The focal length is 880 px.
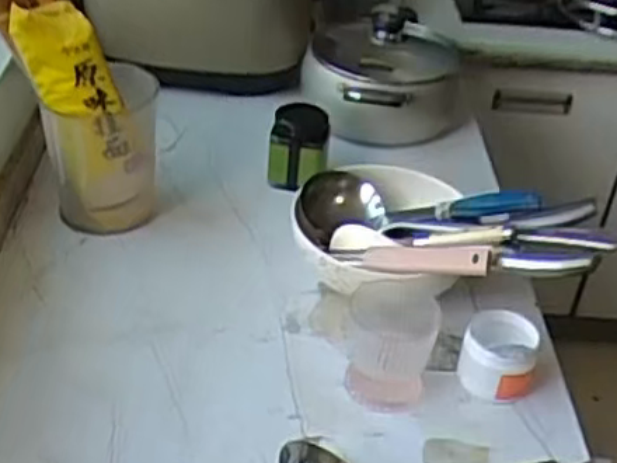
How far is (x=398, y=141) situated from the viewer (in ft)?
4.009

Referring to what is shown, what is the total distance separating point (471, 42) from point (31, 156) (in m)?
0.866

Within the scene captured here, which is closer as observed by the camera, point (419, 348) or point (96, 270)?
point (419, 348)

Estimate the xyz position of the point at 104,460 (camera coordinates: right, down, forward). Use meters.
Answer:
(-0.174, 0.196, 0.753)

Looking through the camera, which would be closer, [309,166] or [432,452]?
[432,452]

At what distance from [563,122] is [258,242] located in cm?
83.0

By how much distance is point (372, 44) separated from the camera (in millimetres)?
1353

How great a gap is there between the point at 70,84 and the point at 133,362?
30.5 centimetres

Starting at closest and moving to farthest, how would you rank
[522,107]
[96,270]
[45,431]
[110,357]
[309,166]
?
[45,431]
[110,357]
[96,270]
[309,166]
[522,107]

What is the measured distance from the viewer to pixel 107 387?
2.678 feet

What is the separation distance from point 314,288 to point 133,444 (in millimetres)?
276

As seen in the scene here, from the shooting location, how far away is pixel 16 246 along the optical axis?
0.983 metres

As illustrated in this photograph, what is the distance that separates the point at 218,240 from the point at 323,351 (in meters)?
0.221

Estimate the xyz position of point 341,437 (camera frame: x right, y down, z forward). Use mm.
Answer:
(29, 181, 778)

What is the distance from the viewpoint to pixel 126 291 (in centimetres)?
90.6

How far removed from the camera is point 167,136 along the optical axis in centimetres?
125.9

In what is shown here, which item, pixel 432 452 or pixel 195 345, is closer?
pixel 432 452

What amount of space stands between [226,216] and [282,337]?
0.225m

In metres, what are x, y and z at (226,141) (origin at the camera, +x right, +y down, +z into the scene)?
(-0.119, -0.131, 1.274)

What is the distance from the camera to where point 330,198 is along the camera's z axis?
0.973 metres

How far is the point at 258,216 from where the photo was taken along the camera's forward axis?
1.077 metres

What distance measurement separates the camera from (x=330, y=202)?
970 mm

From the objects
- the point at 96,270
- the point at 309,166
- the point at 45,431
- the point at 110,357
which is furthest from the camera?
the point at 309,166
